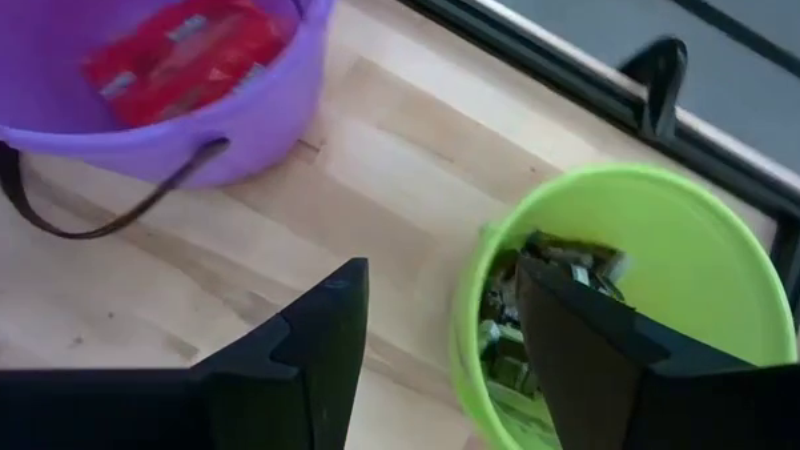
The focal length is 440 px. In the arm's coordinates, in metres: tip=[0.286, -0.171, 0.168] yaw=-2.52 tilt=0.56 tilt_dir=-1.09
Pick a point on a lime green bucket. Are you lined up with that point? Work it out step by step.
Lime green bucket: pixel (699, 282)
Where the gripper would land: (404, 290)
Error right in the image ≈ 0.148 m
Error up in the image ≈ 0.002 m
Image right, in the arm's axes = (cos(yaw), sin(yaw)) = (cos(-2.52), sin(-2.52)) = (-0.813, -0.582)
Image up, in the arm's axes = (-sin(yaw), cos(yaw)) = (0.582, -0.813)
Move = error right × image right + error up × image up = 0.148 × (-0.813, -0.582) + 0.002 × (0.582, -0.813) = (-0.119, -0.088) m
New position = tip + move = (0.286, -0.171) + (-0.119, -0.088) = (0.167, -0.259) m
Distance to move = √((-0.119)² + (-0.088)²) = 0.148 m
Lined up (within 0.02 m)? 0.148 ≥ 0.02, so no
